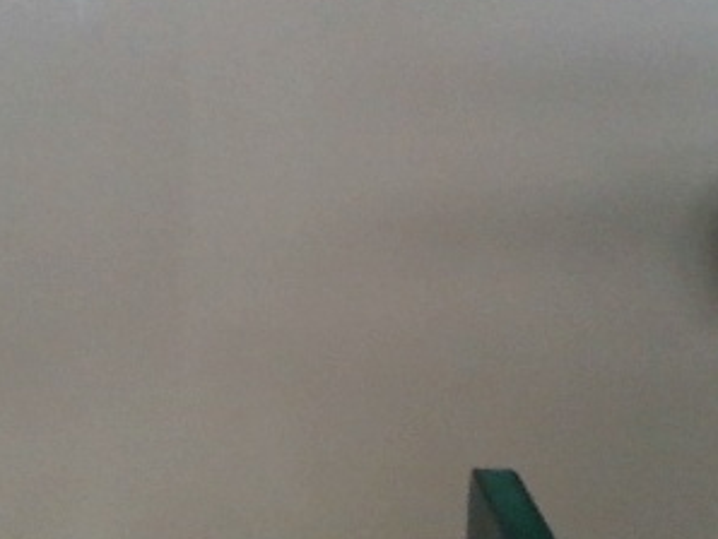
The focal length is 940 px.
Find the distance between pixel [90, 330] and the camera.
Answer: Approx. 0.627 meters.
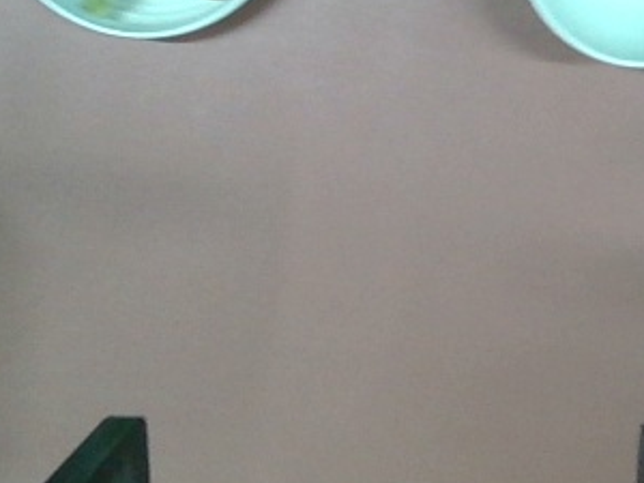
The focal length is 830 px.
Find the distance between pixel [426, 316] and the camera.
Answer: Approx. 0.542 meters.
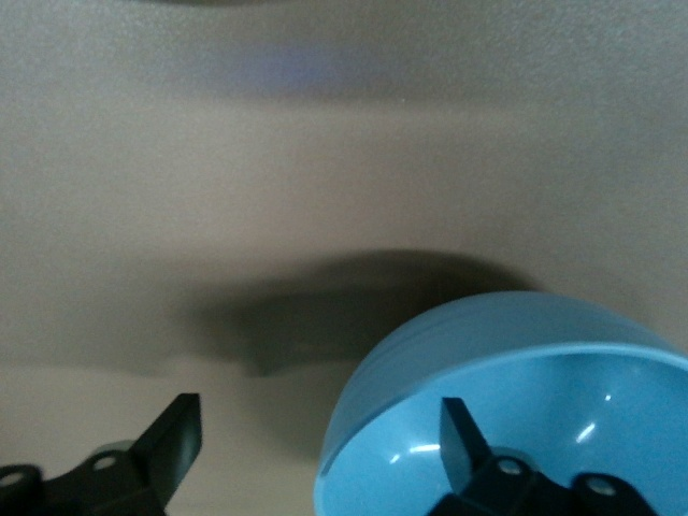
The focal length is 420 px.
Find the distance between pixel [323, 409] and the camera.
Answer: Approx. 0.195 meters.
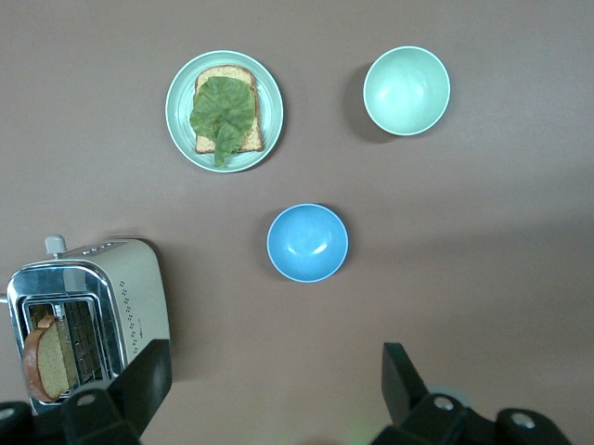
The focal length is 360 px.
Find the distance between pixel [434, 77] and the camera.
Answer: Approx. 0.574 meters.
